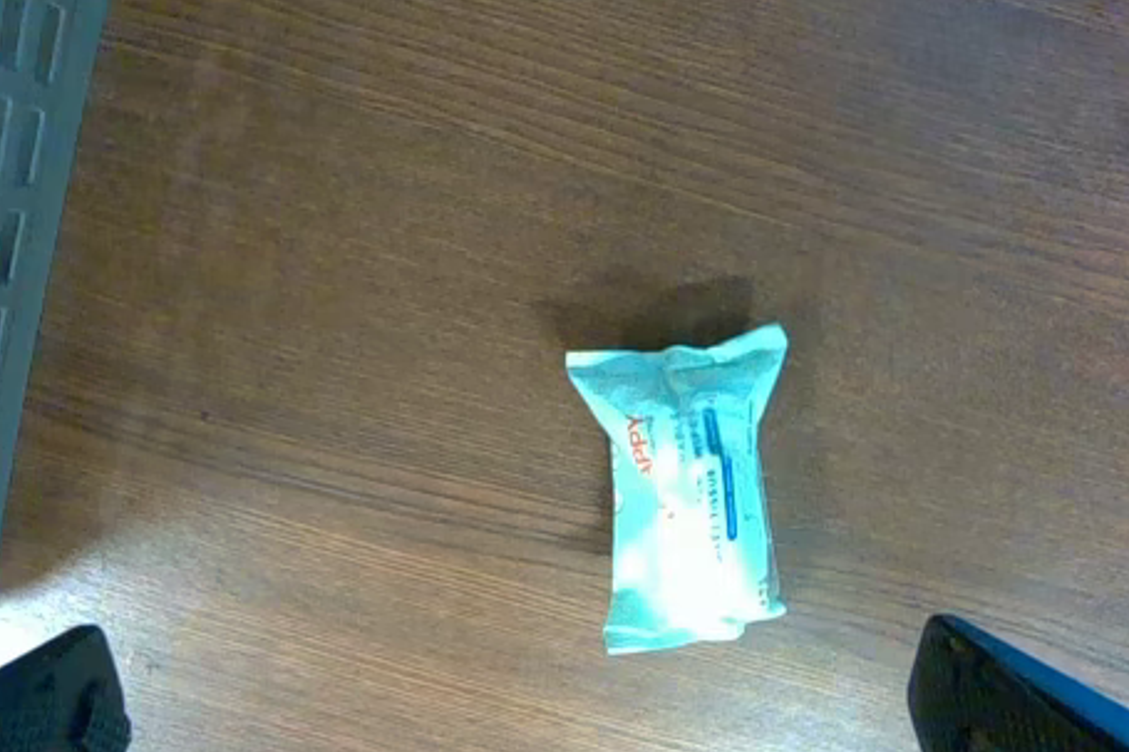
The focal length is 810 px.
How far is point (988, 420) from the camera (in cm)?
33.8
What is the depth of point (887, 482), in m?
0.343
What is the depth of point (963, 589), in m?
0.346
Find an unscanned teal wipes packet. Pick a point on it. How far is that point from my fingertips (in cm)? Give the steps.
Where the fingertips would meet: pixel (514, 667), depth ≈ 9.5 cm
Unscanned teal wipes packet: pixel (676, 400), depth ≈ 31.0 cm
Forward = object depth - fingertip depth = 31.0 - 9.5 = 21.5 cm
Right of the fingertips ≈ 6.0 cm
Down from the fingertips ≈ -2.7 cm
Straight-line distance = √(forward² + right² + down²) = √(21.5² + 6.0² + (-2.7)²) = 22.5 cm
